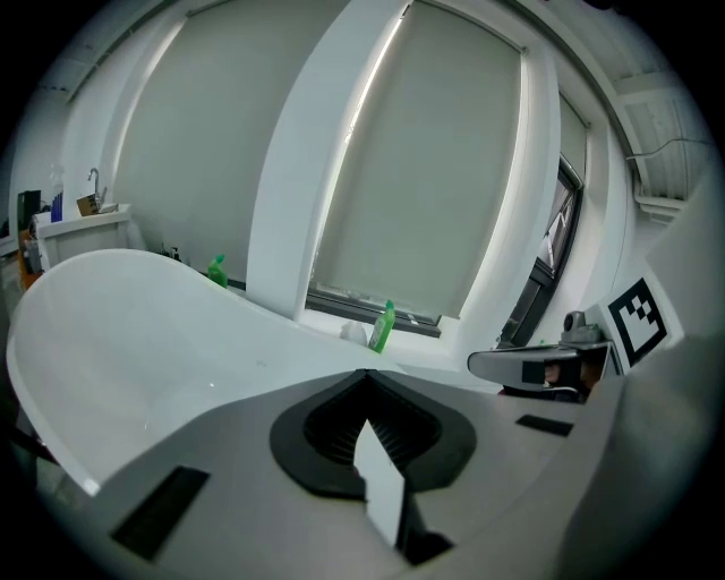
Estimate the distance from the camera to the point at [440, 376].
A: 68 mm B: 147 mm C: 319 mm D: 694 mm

D

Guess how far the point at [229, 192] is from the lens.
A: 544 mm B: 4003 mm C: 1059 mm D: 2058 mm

A

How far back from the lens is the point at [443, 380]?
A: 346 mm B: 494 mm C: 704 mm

C

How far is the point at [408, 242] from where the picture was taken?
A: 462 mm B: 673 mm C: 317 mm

B

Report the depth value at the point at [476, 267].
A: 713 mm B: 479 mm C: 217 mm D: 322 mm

A

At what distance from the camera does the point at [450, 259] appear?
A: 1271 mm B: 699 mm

B

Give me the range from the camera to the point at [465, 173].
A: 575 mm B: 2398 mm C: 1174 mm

A

